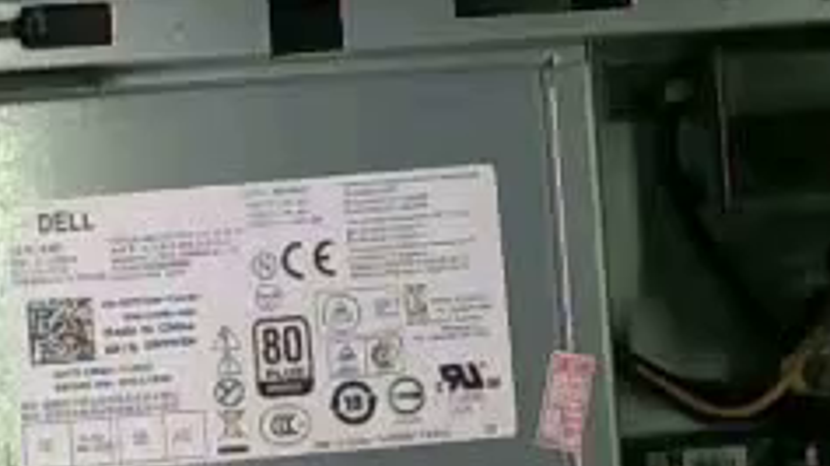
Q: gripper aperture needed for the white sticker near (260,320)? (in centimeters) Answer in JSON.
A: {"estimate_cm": 4.2}
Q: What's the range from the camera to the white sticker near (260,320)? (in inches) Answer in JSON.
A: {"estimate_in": 8.5}
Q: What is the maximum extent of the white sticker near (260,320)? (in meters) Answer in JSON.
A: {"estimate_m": 0.077}
